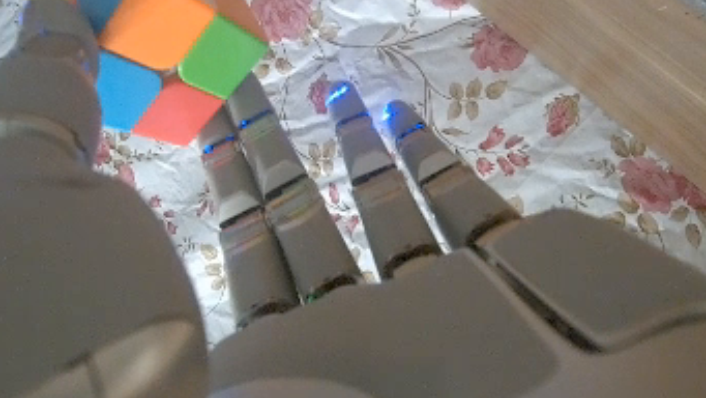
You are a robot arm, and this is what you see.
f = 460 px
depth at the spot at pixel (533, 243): 3.3 inches
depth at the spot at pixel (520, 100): 20.6 inches
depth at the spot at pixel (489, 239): 3.5 inches
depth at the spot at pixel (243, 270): 4.9 inches
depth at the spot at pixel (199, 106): 5.8 inches
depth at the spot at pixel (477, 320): 2.7 inches
